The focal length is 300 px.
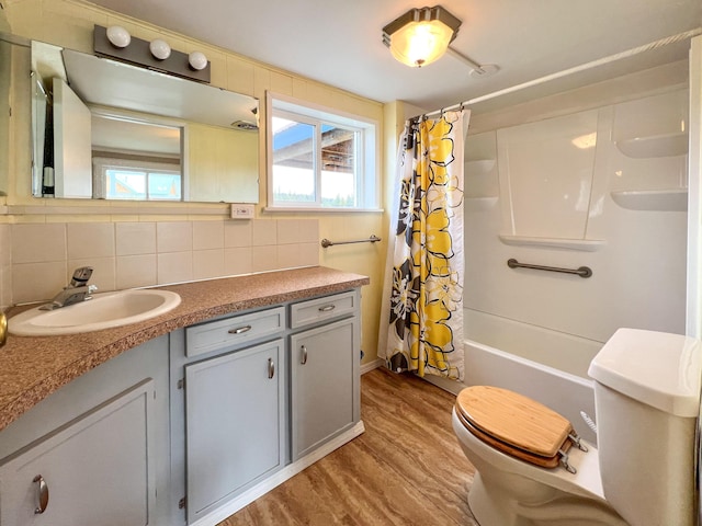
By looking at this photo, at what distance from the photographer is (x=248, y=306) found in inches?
49.0

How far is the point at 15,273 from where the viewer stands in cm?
119

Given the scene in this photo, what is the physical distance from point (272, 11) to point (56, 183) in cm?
117

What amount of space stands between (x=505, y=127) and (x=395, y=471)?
258 cm

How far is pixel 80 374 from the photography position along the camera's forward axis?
739 mm

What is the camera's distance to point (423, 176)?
2.13 meters

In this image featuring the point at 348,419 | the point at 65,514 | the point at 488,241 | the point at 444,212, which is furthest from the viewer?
the point at 488,241

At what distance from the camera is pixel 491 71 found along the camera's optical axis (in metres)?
1.87

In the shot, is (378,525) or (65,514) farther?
(378,525)

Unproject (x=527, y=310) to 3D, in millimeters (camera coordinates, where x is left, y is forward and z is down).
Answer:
(-1425, 2463, 386)

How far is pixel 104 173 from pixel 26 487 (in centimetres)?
118

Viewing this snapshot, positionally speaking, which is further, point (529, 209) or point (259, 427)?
point (529, 209)

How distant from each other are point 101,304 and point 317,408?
3.51ft

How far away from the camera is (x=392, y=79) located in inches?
78.5

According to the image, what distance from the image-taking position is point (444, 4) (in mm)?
1282

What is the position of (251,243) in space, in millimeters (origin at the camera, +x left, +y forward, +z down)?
(593, 1818, -115)

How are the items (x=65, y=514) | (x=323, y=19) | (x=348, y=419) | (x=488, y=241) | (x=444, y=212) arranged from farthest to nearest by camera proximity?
(x=488, y=241) → (x=444, y=212) → (x=348, y=419) → (x=323, y=19) → (x=65, y=514)

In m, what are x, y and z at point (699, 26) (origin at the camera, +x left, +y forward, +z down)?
(-1.63, 1.42, -1.10)

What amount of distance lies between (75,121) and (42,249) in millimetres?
553

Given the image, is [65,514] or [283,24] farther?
[283,24]

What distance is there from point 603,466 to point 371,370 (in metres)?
1.76

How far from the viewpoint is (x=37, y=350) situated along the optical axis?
0.79 m

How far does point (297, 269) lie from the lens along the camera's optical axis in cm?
201
